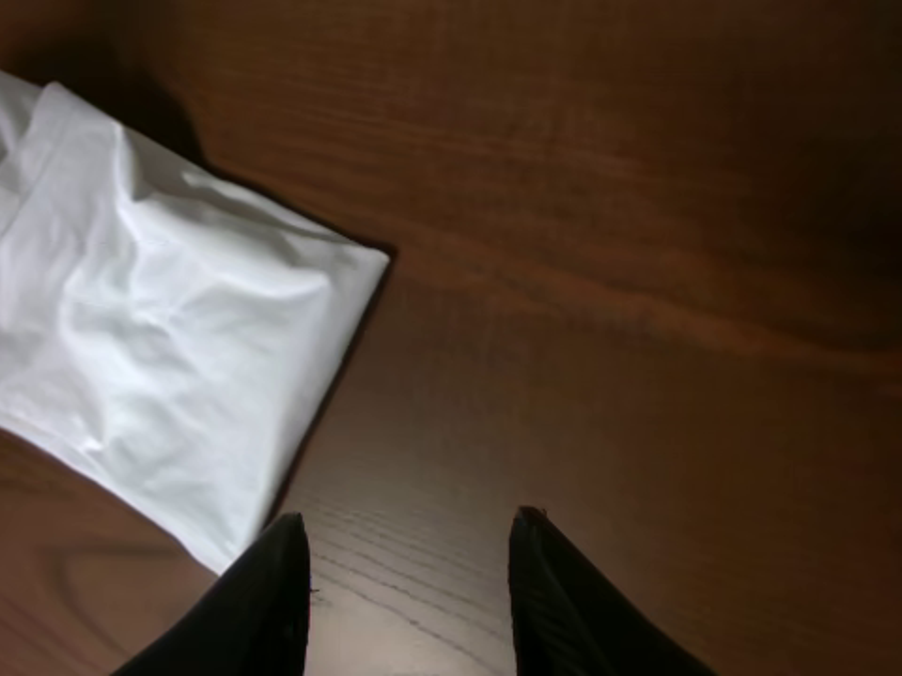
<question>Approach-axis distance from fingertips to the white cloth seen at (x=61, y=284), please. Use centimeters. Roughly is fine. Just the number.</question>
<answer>28</answer>
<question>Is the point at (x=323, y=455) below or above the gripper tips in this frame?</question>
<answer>above</answer>
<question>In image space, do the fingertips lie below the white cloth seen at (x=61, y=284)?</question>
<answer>yes</answer>
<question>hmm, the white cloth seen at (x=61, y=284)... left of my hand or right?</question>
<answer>left</answer>
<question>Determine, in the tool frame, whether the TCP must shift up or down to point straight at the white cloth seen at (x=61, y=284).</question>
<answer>down</answer>
